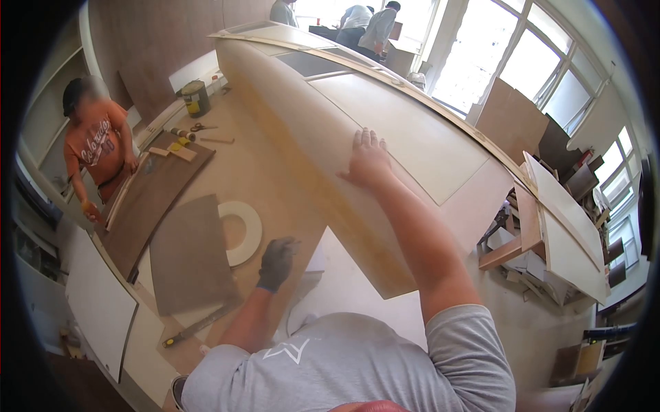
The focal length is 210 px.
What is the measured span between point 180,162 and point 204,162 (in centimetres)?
14.4

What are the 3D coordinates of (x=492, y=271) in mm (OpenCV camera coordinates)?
(1402, 563, 1423)

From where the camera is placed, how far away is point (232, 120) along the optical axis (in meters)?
0.967

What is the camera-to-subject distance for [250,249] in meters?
0.707

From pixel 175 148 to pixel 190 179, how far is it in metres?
0.251

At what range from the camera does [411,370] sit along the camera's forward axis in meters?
0.186

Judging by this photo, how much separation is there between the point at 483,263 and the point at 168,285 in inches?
84.36

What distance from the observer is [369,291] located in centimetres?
108.4

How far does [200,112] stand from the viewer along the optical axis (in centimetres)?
107.6

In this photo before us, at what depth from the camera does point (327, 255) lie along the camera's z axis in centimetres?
143.4

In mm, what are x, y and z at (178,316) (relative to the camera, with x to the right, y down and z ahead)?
(-568, 396, 533)

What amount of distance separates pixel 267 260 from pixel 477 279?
161.7 cm

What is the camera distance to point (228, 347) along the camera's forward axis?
12.18 inches

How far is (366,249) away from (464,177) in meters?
0.433

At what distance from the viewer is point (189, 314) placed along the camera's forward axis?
1.805ft

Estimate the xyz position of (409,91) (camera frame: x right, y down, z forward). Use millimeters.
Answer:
(277, -430, 658)

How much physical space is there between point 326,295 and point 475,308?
41.92 inches

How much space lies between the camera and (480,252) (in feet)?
5.252
